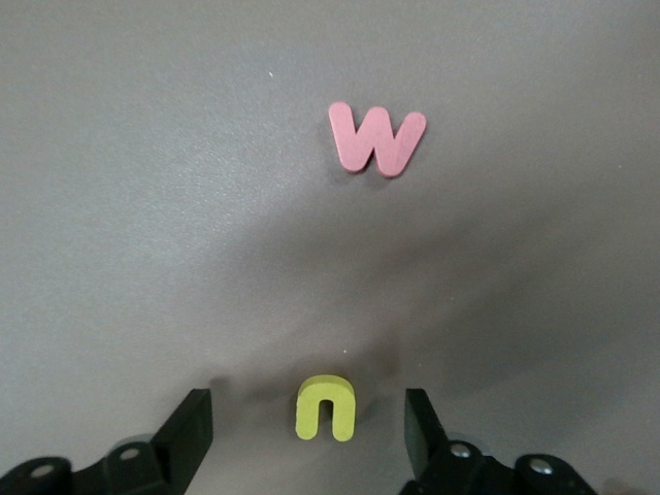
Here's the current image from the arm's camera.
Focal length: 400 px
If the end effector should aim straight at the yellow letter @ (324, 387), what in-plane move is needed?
7mm to the right, then 11mm up
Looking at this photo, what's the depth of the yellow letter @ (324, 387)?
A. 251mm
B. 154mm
B.
